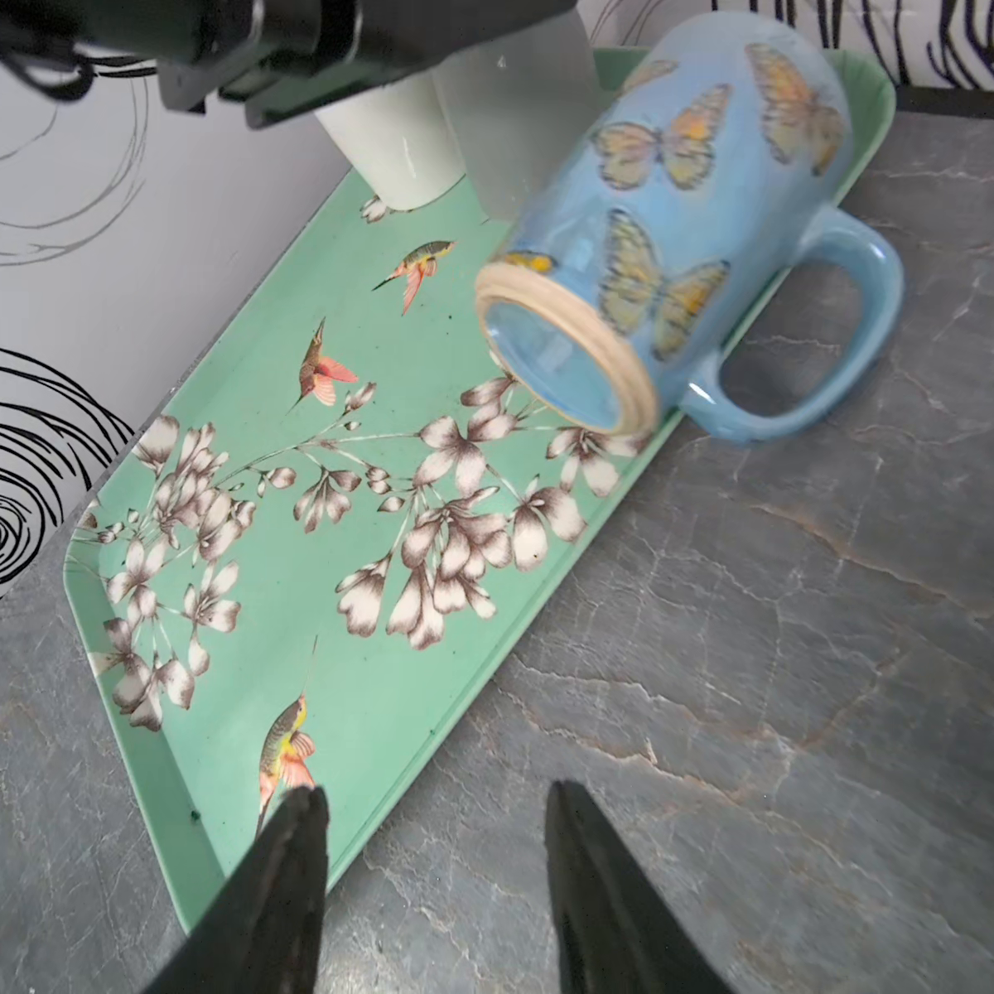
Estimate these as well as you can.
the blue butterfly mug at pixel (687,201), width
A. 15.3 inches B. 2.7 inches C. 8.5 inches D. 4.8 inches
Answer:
D.
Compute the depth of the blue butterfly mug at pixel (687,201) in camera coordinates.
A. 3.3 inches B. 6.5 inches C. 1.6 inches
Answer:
B.
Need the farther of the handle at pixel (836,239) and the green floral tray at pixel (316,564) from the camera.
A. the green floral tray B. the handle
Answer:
A.
